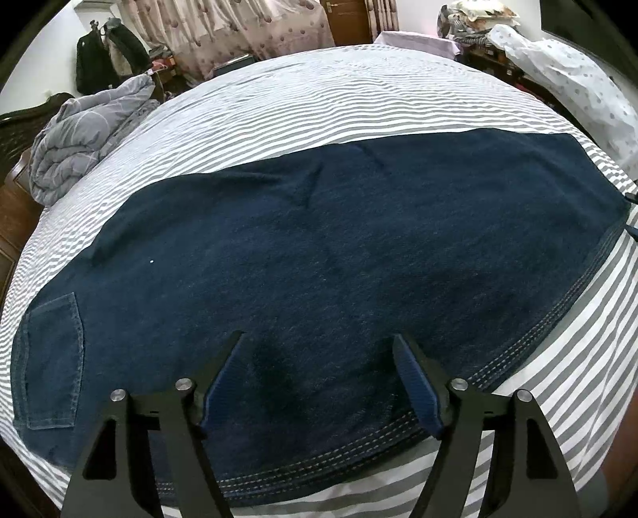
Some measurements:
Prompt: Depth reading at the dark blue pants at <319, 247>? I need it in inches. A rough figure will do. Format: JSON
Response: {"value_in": 6}

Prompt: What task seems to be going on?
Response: The grippers seem to be folding or straightening a piece of clothing.

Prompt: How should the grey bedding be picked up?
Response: Gather it from underneath with both grippers

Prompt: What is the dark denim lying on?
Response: A striped bedsheet

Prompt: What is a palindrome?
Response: It is a word or phrase that reads the same forwards and backwards.

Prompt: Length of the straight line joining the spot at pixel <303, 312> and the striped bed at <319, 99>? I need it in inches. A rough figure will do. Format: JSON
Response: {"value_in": 14}

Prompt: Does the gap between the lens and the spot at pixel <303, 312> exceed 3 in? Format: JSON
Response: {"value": true}

